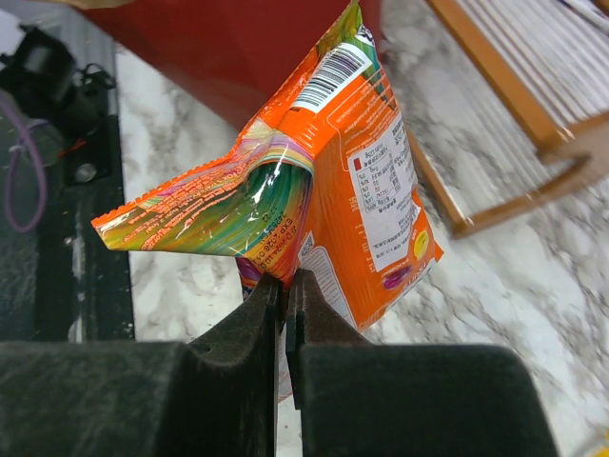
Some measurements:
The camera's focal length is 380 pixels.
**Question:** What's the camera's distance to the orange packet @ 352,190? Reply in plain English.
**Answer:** It's roughly 14.0 centimetres from the lens.

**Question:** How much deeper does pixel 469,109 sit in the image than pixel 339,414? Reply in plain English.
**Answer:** 45.4 centimetres behind.

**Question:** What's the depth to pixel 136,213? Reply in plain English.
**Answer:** Close to 12.5 centimetres.

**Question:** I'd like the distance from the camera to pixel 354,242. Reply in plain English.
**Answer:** Roughly 14.8 centimetres.

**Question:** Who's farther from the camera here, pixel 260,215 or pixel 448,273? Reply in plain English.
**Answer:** Pixel 448,273 is further.

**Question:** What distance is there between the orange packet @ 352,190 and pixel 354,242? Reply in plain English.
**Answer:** roughly 2.1 centimetres

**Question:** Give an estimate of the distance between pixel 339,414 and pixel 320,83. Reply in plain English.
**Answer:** I get 12.4 centimetres.

